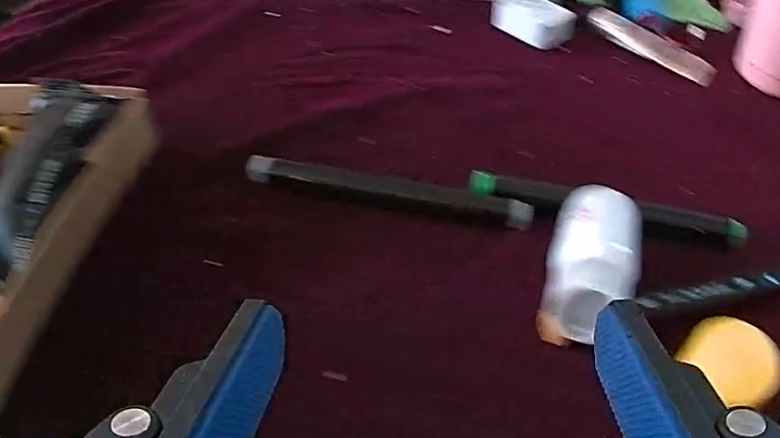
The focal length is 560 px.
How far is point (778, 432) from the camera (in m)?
0.07
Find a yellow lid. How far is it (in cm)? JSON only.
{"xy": [733, 359], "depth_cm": 18.4}
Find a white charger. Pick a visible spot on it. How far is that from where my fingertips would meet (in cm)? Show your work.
Where the fingertips would meet: at (440, 324), depth ~ 12.9 cm
White charger: at (533, 17), depth ~ 40.4 cm
Ahead = object depth - fingertip depth = 40.4 - 12.9 = 27.5 cm
Right of the fingertips ~ 7.1 cm
Down from the fingertips ~ -14.9 cm
Distance = sqrt(ahead**2 + right**2 + down**2) = sqrt(27.5**2 + 7.1**2 + (-14.9)**2) = 32.1 cm
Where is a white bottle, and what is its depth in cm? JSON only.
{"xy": [592, 263], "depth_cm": 21.0}
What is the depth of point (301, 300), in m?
0.24
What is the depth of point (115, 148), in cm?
26.8
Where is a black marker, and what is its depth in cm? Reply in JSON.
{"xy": [729, 286], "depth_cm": 23.0}
